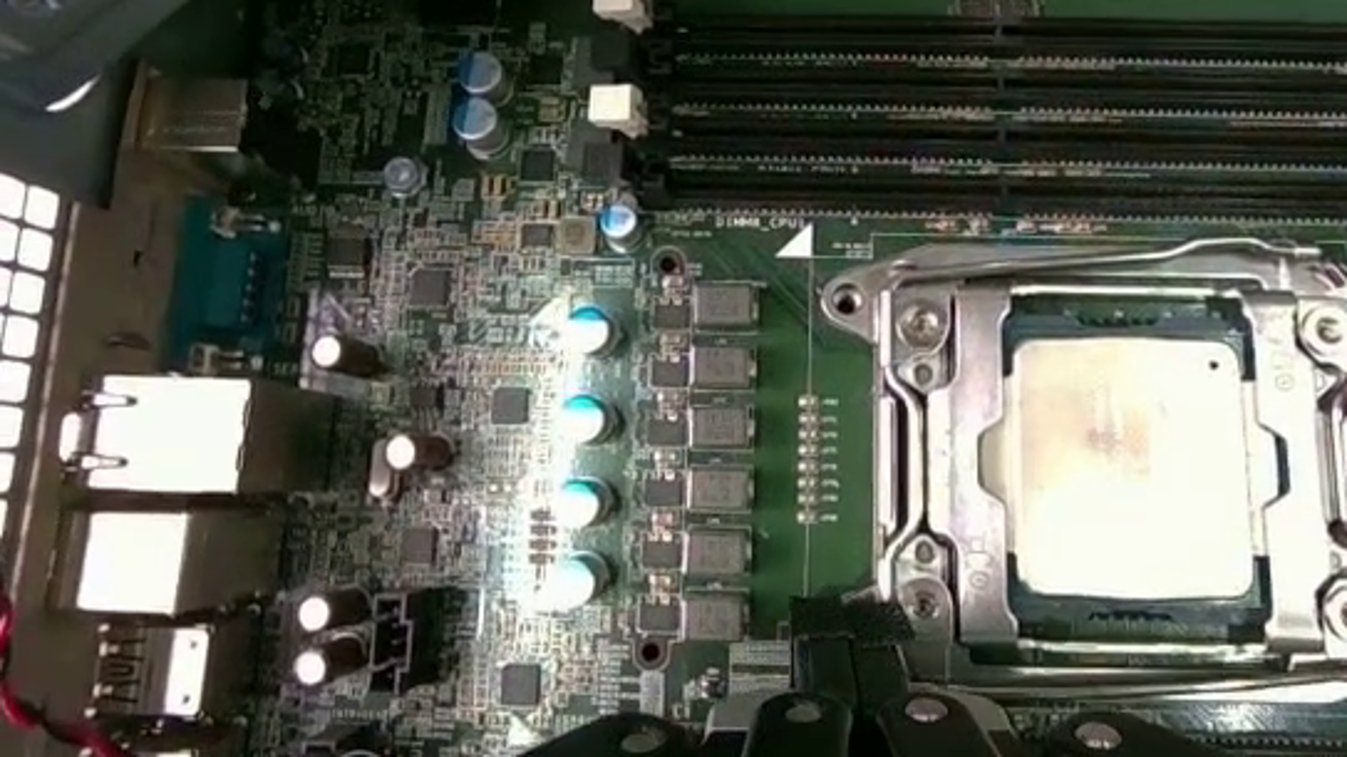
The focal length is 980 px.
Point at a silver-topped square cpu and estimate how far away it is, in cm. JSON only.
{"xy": [1134, 462], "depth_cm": 16.0}
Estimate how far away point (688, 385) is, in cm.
17.1
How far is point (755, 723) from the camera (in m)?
0.105
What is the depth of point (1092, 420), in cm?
16.2
